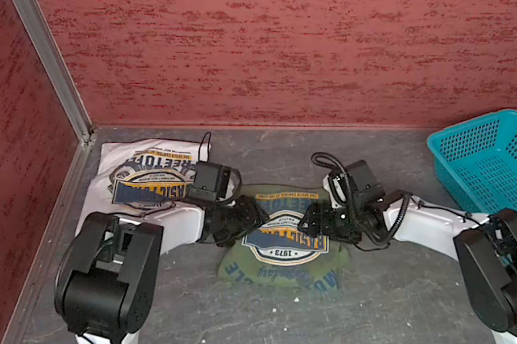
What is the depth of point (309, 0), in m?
0.988
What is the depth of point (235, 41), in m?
1.069
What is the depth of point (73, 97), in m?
1.176
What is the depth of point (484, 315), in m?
0.599
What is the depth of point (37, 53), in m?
1.057
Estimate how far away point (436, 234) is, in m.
0.662
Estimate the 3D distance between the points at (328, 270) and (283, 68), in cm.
48.2
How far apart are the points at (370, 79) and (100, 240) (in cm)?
78.2
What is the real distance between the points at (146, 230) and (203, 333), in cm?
40.7
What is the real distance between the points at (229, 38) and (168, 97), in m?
0.245
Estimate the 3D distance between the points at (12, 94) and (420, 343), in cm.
93.5
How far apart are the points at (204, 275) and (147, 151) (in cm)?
34.8
